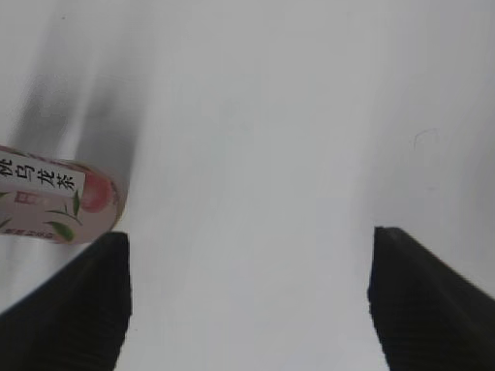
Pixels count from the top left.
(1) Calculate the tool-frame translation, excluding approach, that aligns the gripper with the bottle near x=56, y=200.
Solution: Left by 13.4 cm / down by 8.9 cm
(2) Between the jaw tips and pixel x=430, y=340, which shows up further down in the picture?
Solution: Pixel x=430, y=340
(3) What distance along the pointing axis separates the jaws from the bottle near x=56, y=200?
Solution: 20.0 cm
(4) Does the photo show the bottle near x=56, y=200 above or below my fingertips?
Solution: Above
